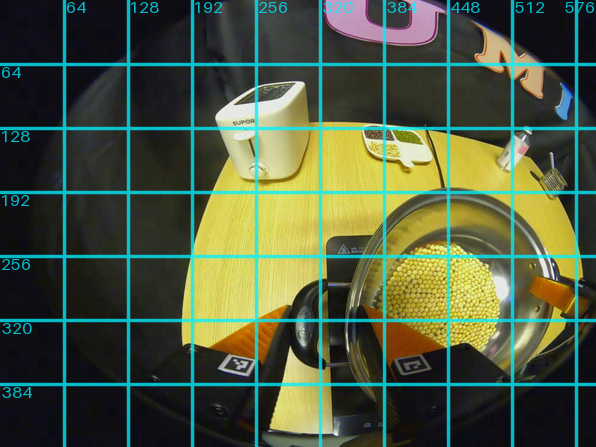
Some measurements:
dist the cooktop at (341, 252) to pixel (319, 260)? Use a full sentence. The cooktop at (341, 252) and pixel (319, 260) sit about 0.055 metres from each other.
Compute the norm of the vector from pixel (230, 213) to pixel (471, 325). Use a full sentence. Pixel (230, 213) and pixel (471, 325) are 0.405 metres apart.
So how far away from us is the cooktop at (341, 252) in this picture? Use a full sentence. The distance from the camera to the cooktop at (341, 252) is 0.227 metres.
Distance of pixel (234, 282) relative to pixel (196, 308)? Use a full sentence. distance from pixel (196, 308) to pixel (234, 282) is roughly 0.083 metres
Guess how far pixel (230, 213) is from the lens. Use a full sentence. From the lens, pixel (230, 213) is about 0.341 metres away.
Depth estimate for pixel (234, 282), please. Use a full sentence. In this image, the depth of pixel (234, 282) is roughly 0.271 metres.
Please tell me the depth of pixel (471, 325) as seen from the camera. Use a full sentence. In this image, the depth of pixel (471, 325) is roughly 0.128 metres.
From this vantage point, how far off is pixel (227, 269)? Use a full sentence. The range from the camera to pixel (227, 269) is 0.283 metres.
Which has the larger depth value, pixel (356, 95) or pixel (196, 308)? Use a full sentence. Out of pixel (356, 95) and pixel (196, 308), the one further from the camera is pixel (356, 95).
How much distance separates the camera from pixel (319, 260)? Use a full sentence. The range from the camera to pixel (319, 260) is 0.274 metres.
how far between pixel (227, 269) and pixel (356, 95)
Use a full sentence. The vector from pixel (227, 269) to pixel (356, 95) has a length of 0.530 metres.
